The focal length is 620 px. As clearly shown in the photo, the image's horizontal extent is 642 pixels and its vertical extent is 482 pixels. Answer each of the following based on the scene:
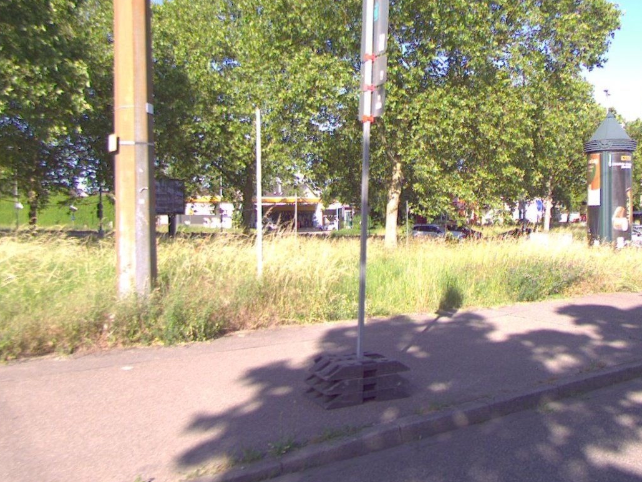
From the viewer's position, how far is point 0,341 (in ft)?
20.4

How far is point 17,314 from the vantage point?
6.63 meters

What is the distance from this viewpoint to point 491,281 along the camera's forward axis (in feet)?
38.1

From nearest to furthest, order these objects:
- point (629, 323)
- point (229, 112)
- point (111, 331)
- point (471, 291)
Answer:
point (111, 331) < point (629, 323) < point (471, 291) < point (229, 112)

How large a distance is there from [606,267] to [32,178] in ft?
148

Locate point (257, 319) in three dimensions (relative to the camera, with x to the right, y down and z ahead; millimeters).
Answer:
(-813, 985, 8151)

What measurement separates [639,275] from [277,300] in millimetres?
8870

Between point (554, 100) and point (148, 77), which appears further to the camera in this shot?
point (554, 100)

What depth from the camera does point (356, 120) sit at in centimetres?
3477

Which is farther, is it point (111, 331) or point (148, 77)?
point (148, 77)

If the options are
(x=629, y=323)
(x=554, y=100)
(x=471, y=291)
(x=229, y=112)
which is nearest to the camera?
(x=629, y=323)

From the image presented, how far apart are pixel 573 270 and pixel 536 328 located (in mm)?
4409

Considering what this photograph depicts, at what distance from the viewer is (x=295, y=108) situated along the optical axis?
30.0 m

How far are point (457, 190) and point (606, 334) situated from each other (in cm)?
1853

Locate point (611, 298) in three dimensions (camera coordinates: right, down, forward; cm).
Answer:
(540, 104, 1127)

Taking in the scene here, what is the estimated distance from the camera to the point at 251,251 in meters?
8.86

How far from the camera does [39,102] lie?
1721cm

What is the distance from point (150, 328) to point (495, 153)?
76.5 ft

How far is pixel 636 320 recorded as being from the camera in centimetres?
895

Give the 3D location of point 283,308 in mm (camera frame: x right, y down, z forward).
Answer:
(-508, 889, 8555)

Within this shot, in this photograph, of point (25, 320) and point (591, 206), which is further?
point (591, 206)

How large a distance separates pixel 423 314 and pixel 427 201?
57.6 feet

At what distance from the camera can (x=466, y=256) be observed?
446 inches
